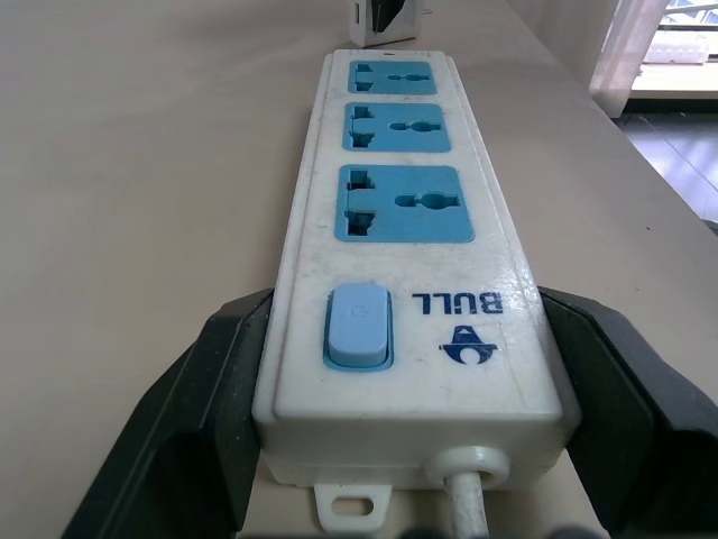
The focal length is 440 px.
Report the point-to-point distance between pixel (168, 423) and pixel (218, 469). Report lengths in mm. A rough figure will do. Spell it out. ten millimetres
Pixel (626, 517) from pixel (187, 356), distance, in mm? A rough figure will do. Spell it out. seventy-three millimetres
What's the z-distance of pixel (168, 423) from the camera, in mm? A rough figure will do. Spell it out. sixty millimetres
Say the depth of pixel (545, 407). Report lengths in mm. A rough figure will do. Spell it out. seventy-two millimetres
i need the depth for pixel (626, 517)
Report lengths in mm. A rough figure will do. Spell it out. sixty-six millimetres
